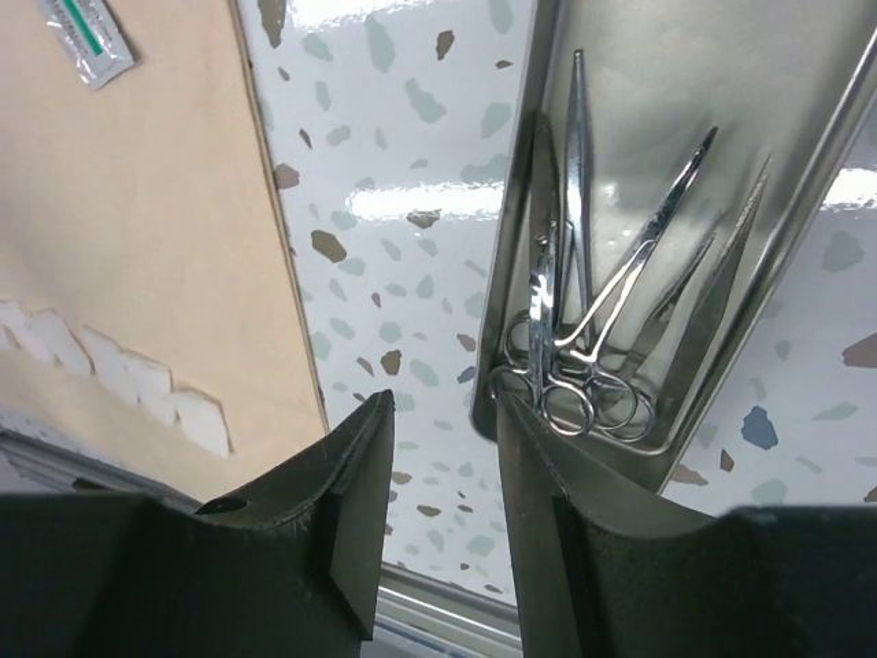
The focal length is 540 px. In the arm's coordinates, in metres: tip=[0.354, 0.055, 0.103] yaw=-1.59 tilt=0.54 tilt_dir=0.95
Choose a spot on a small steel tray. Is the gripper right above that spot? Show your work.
Small steel tray: pixel (777, 71)
Where the gripper would land: (545, 270)
Gap right in the image ≈ 0.062 m
Gap up in the image ≈ 0.077 m
Image right, in the arm's axes = (cos(yaw), sin(yaw)) = (cos(-1.59), sin(-1.59)) = (-0.019, -1.000)
Image up, in the arm's axes = (-sin(yaw), cos(yaw)) = (1.000, -0.019)
Move = gap right × image right + gap up × image up = 0.062 × (-0.019, -1.000) + 0.077 × (1.000, -0.019) = (0.076, -0.063) m
New position = tip + move = (0.354, 0.055) + (0.076, -0.063) = (0.430, -0.008) m
Length of the move = √(0.076² + (-0.063)²) = 0.099 m
Lined up (within 0.02 m)? 0.099 ≥ 0.02, so no
